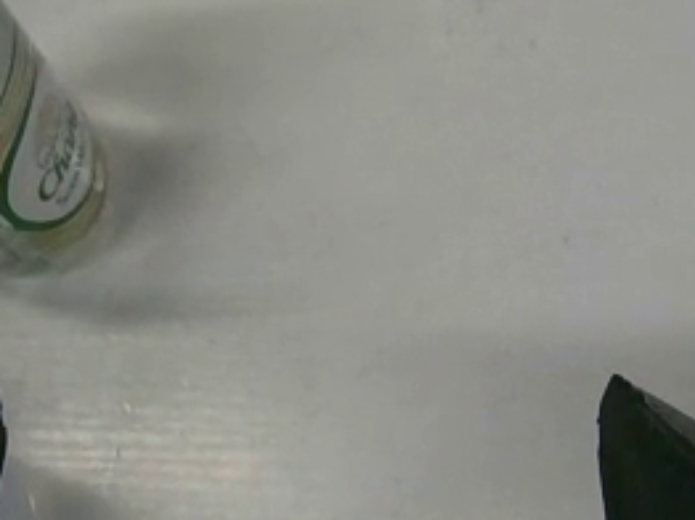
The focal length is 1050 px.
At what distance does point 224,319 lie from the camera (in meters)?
0.333

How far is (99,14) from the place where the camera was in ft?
1.235

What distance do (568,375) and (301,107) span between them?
0.413ft

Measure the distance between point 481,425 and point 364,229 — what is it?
0.073 metres

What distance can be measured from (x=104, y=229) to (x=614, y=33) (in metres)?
0.182

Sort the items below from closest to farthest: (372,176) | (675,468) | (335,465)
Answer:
(675,468) → (335,465) → (372,176)

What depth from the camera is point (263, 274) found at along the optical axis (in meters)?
0.336

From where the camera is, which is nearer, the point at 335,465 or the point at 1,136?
the point at 1,136

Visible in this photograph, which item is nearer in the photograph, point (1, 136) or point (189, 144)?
point (1, 136)

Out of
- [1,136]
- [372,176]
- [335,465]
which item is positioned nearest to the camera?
[1,136]

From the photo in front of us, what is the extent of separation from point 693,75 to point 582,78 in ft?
0.117

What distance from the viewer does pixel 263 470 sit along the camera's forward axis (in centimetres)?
31.5

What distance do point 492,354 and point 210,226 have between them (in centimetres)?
10.1

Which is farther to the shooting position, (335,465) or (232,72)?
(232,72)

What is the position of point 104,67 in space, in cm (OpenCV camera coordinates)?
(-8.6, -6.8, 36.9)

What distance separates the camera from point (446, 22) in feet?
1.179

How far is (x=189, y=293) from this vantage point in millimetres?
337

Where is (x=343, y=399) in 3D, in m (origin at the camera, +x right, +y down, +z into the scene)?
(-0.001, 0.043, 0.320)

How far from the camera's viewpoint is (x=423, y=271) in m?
0.330

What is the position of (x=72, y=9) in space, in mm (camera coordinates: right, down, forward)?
(-100, -91, 378)

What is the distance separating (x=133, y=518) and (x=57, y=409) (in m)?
0.044

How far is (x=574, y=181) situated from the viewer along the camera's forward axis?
33.5 cm

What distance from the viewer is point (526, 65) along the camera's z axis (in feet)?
1.149
